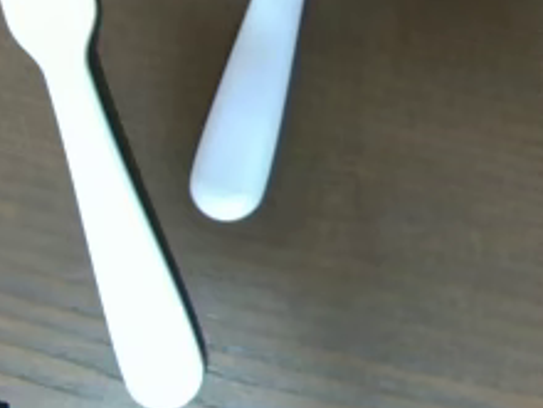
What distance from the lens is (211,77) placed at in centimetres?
24.8

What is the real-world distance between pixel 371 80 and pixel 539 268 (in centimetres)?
7.9

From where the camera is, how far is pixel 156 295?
0.24 metres

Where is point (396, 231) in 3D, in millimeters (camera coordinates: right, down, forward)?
(39, 8, 246)

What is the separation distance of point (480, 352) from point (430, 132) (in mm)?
70

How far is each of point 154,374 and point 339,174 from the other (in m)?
0.08

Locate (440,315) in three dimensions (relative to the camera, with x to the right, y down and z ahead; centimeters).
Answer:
(5.3, 3.4, 24.5)

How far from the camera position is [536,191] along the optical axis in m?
0.25

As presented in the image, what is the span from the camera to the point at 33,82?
0.25 meters

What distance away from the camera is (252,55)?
0.24 metres

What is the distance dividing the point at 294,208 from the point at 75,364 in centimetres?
7.8

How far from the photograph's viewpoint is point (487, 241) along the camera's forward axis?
246mm

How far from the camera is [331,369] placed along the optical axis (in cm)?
24.5

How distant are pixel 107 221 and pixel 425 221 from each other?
0.10m

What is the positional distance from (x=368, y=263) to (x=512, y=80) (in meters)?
0.07

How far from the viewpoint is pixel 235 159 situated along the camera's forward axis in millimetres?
243

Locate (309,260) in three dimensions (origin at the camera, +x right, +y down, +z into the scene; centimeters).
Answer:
(1.3, 1.7, 24.6)

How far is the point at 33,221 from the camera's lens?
0.25 meters
